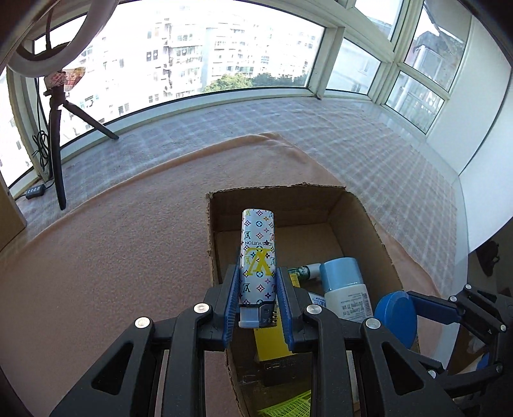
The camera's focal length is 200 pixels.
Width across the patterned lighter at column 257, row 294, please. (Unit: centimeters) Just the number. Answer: 2.2
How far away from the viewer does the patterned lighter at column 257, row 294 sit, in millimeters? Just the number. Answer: 110
